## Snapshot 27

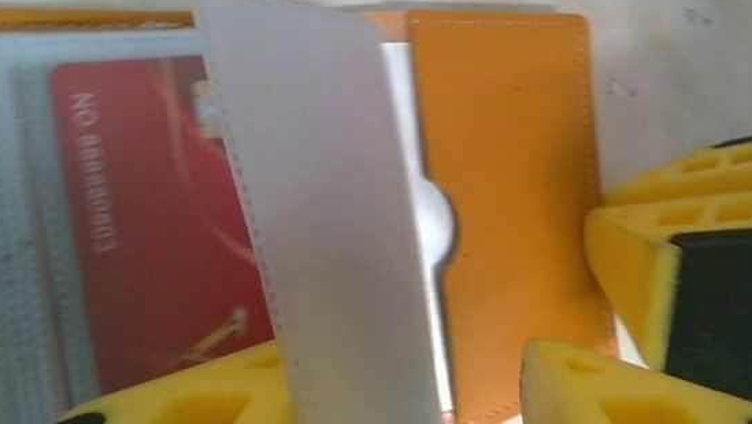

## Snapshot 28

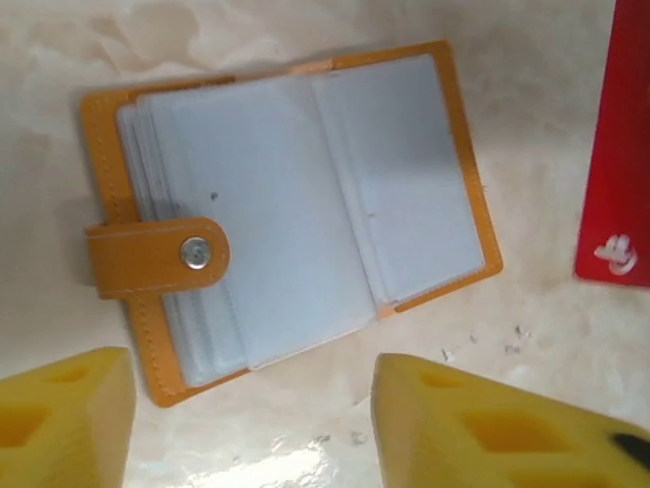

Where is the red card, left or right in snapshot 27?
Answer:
left
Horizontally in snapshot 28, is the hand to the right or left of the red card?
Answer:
left
